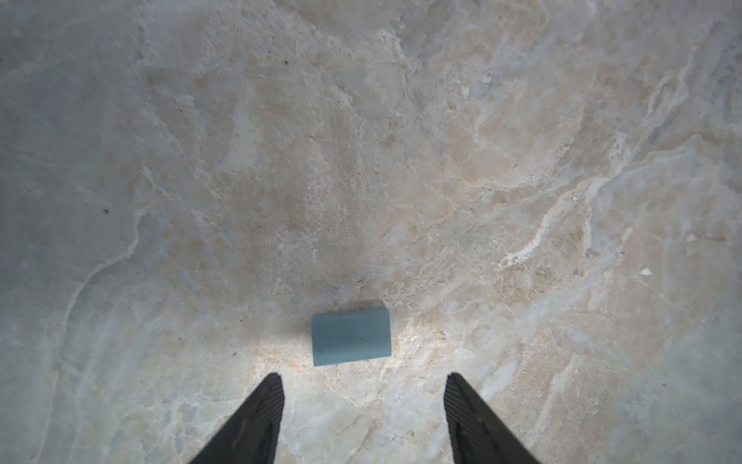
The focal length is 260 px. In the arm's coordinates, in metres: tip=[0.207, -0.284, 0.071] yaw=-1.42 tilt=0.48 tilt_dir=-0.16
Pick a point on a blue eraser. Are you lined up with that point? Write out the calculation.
Blue eraser: at (351, 335)
Where the gripper would land: (352, 332)
Error right in the image ~ -0.001 m
Error up in the image ~ -0.002 m
Image right, in the arm's axes = (cos(yaw), sin(yaw)) = (cos(-1.42), sin(-1.42)) = (0.150, -0.989)
Image up, in the arm's axes = (-sin(yaw), cos(yaw)) = (0.989, 0.150)
Move = error right * image right + error up * image up = -0.001 * (0.150, -0.989) + (-0.002) * (0.989, 0.150) = (-0.002, 0.001) m
New position = tip + move = (0.207, -0.284) + (-0.002, 0.001) = (0.205, -0.283) m
Length of the move = sqrt((-0.002)**2 + 0.001**2) = 0.002 m
Lined up (within 0.02 m)? 0.002 < 0.02, so yes
